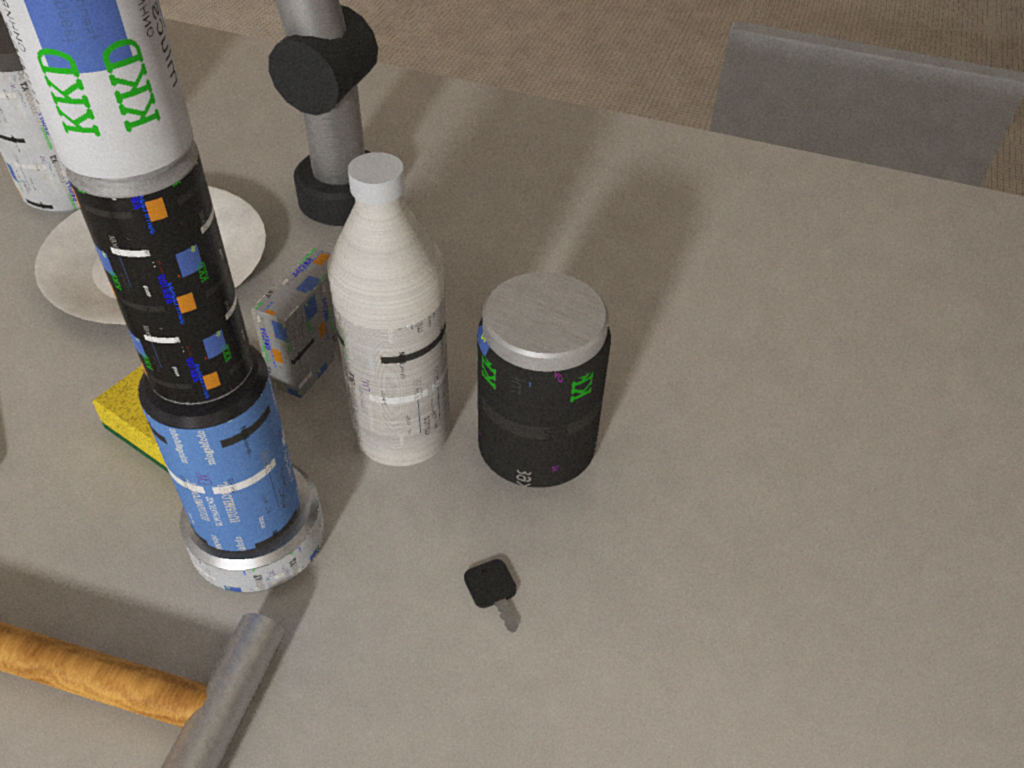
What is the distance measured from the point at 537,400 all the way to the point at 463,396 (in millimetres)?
138

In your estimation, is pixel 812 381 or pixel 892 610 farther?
pixel 812 381

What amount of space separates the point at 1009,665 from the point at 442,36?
2418 mm

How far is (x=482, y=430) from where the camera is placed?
0.614 metres

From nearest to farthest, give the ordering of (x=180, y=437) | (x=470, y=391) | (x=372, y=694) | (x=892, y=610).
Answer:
(x=180, y=437) < (x=372, y=694) < (x=892, y=610) < (x=470, y=391)

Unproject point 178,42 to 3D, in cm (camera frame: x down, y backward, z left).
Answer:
(-38.7, -103.6, 37.8)

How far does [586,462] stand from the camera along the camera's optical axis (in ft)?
2.051

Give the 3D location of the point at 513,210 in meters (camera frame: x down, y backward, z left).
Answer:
(-0.159, -0.838, -0.001)

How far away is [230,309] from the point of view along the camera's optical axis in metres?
0.439

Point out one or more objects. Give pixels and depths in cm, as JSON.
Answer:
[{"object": "can", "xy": [228, 461], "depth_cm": 48.2}]

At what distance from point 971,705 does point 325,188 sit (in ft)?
2.024

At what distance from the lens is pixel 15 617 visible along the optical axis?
1.813ft

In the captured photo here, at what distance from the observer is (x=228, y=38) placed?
41.15 inches

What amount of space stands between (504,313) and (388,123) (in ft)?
1.493

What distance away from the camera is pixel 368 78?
0.992 meters

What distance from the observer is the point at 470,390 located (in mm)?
686

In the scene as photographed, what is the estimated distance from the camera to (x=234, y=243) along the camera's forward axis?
2.566ft

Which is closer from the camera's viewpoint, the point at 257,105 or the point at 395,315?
the point at 395,315
